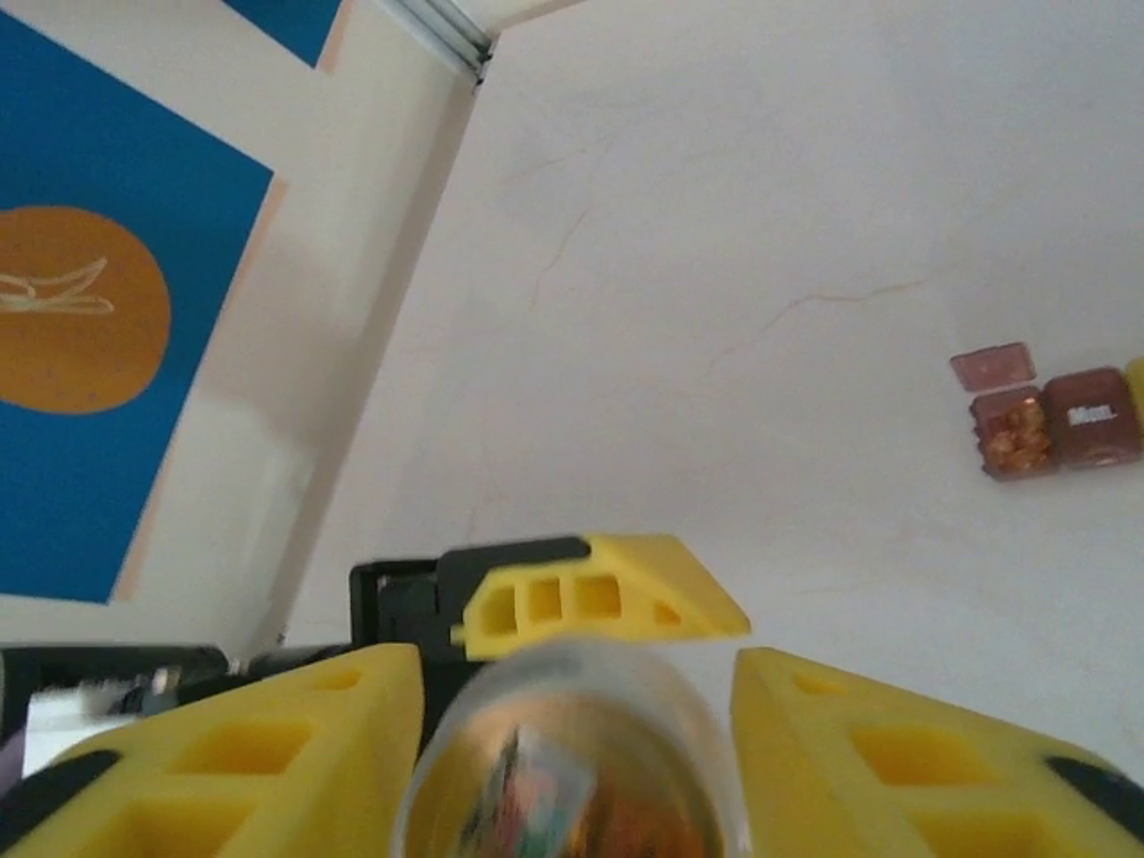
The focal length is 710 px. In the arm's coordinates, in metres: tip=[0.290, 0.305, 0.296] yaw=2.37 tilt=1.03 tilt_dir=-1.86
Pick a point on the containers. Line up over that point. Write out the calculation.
Containers: at (1046, 415)
Spot straight below the gripper: (978, 712)
Offset right in the image ≈ 0.052 m
Offset up in the image ≈ 0.117 m
Image right, in the arm's axes = (cos(yaw), sin(yaw)) = (cos(2.37), sin(2.37)) = (-0.717, 0.697)
Image up, in the arm's axes = (-sin(yaw), cos(yaw)) = (-0.697, -0.717)
Move = offset right · image right + offset up · image up = 0.052 · (-0.717, 0.697) + 0.117 · (-0.697, -0.717) = (-0.119, -0.048) m
New position = tip + move = (0.290, 0.305) + (-0.119, -0.048) = (0.171, 0.257) m
Length of the move = √((-0.119)² + (-0.048)²) = 0.128 m
Lined up to begin with (within 0.02 m)? 0.128 ≥ 0.02, so no
